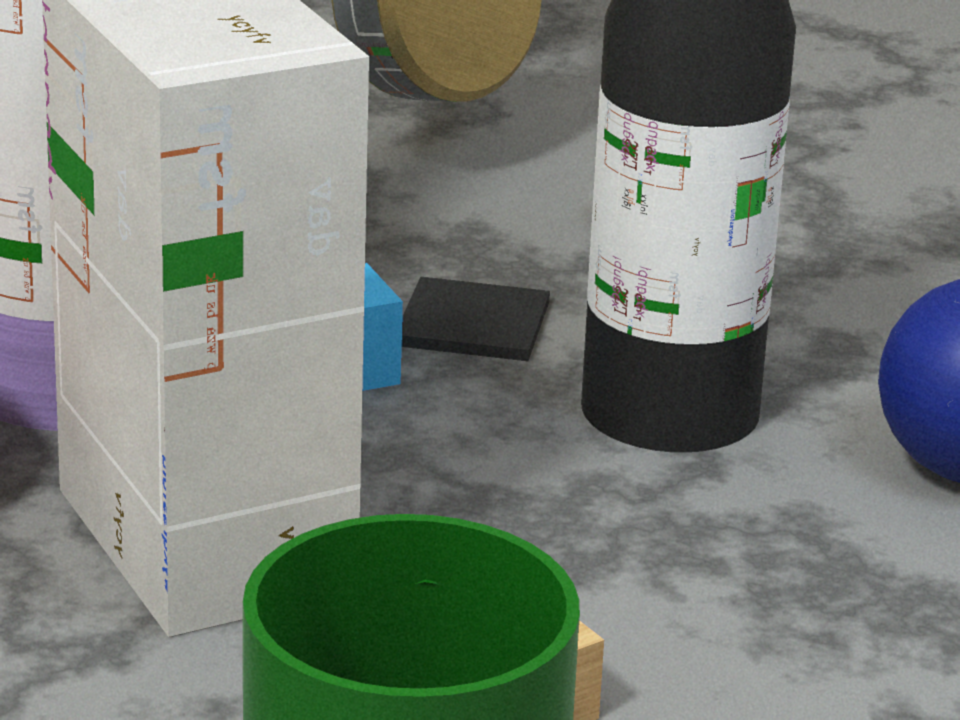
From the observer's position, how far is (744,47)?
2.837 ft

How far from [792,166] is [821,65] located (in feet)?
0.371

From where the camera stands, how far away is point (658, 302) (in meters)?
0.903

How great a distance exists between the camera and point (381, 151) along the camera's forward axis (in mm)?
1135

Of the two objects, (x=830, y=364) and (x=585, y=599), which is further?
(x=830, y=364)

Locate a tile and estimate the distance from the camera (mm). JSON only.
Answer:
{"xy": [474, 318], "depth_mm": 997}

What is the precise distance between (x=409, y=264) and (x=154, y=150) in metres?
0.299

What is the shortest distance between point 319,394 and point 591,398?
0.156 meters

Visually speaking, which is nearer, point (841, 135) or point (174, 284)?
point (174, 284)

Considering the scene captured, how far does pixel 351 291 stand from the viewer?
2.609 ft

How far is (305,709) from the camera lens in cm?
62.1

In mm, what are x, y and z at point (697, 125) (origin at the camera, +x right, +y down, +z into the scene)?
(67, -72, 873)

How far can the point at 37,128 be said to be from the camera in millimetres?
875

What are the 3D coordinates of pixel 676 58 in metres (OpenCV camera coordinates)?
(0.060, -0.092, 0.864)

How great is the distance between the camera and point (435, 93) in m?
1.073

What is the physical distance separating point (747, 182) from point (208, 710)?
242 mm

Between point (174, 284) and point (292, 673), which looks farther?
point (174, 284)

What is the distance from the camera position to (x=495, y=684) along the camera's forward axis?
61.6cm
